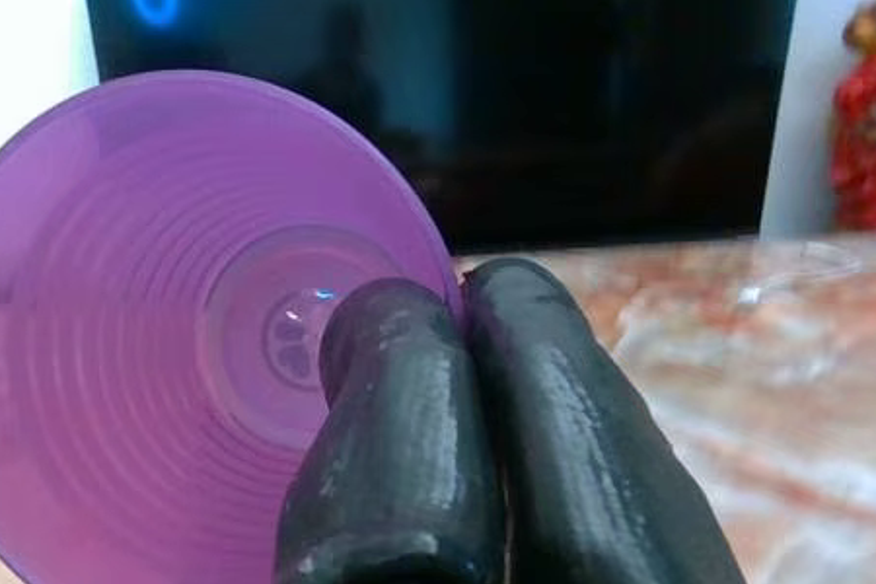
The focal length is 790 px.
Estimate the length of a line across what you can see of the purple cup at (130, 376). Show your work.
Actual span ~ 8.1 cm
Opposite edges: (10, 563), (308, 102)
Span in the image = sqrt((308 - 10)**2 + (563 - 102)**2) = 549 px
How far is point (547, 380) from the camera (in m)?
0.071
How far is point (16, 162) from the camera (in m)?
0.114
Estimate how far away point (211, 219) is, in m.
0.136
